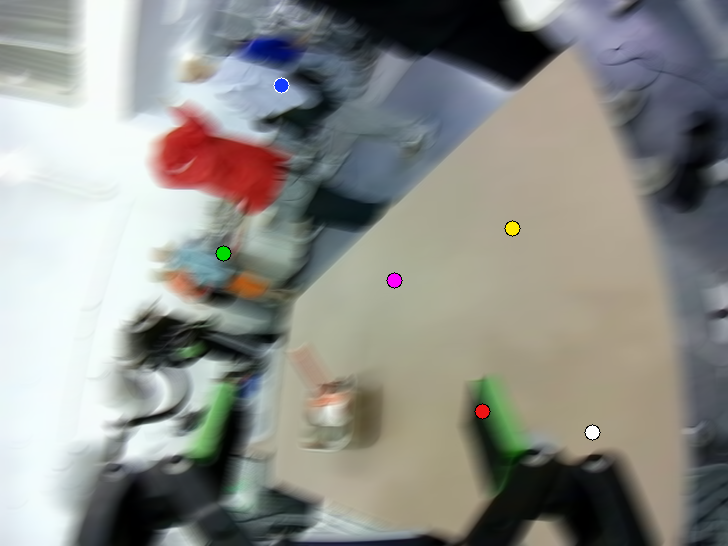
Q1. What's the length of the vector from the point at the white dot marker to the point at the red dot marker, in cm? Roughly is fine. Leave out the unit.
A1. 27

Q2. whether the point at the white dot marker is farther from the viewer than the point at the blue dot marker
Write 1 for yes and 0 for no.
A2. 0

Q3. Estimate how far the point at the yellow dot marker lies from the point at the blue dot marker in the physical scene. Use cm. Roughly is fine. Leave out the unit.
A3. 207

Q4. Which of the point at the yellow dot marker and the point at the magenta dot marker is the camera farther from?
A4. point at the magenta dot marker

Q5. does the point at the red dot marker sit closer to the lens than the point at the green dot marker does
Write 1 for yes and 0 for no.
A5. 1

